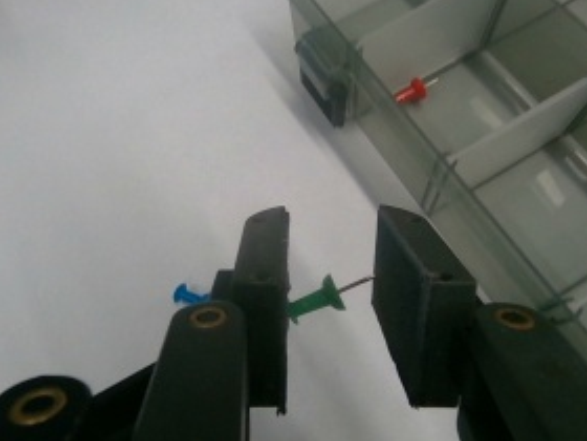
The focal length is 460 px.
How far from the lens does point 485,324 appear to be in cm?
6.8

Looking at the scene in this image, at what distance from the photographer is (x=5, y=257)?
174 millimetres

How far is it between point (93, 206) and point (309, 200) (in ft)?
0.280

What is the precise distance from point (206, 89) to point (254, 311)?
143 millimetres

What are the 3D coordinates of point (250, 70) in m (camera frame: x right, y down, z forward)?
(-0.018, -0.064, 0.196)

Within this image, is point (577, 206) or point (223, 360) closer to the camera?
point (223, 360)

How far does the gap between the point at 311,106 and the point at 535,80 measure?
0.279ft

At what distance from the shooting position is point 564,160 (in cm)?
16.6

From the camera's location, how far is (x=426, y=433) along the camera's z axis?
13.9 cm

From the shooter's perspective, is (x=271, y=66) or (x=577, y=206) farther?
(x=271, y=66)

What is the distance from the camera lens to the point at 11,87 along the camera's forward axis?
205 mm

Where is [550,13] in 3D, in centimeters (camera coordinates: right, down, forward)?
(8.3, -6.7, 14.7)

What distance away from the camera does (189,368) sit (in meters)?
0.058

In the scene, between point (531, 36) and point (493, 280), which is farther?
point (531, 36)

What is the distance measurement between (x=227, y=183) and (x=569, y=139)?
129 mm

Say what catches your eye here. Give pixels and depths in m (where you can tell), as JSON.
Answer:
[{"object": "red push pin", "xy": [409, 91], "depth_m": 0.177}, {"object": "green push pin", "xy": [315, 299]}]

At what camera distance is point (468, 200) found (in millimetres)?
123

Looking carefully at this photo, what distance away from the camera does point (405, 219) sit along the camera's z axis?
9.4 cm
